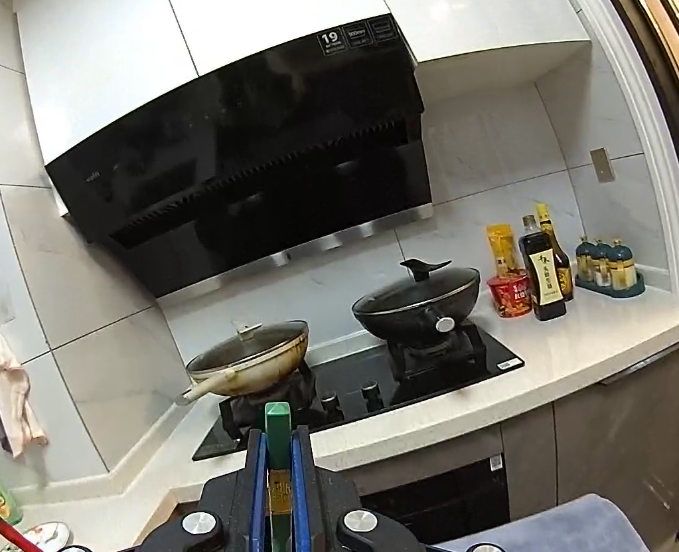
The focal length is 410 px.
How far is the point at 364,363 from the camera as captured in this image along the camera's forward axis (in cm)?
109.4

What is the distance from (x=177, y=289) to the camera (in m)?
1.19

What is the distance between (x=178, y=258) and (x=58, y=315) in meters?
0.43

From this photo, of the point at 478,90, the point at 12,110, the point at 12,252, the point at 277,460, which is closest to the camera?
the point at 277,460

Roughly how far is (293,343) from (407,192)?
0.53m

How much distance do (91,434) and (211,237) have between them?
615 mm

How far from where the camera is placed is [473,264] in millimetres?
1240

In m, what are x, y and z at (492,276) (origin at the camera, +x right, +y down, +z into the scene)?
(0.486, -0.010, 1.244)

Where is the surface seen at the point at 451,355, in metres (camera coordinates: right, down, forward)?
(0.263, 0.175, 0.919)

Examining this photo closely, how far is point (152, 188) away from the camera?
0.88 m

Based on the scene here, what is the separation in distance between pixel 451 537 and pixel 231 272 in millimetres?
923

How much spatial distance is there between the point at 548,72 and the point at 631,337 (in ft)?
2.78

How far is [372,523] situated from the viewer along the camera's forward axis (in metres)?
0.07

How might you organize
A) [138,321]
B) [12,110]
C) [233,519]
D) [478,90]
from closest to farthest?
[233,519] → [12,110] → [138,321] → [478,90]

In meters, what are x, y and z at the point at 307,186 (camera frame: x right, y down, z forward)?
(-0.080, -0.237, 1.075)

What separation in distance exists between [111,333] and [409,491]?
2.635 ft

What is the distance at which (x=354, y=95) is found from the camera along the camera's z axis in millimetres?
842

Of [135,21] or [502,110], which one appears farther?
[502,110]

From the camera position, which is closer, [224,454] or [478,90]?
[224,454]

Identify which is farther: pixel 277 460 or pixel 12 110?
pixel 12 110

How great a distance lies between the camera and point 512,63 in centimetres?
92.9

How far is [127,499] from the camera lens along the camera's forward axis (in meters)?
0.67

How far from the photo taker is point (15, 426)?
636 millimetres
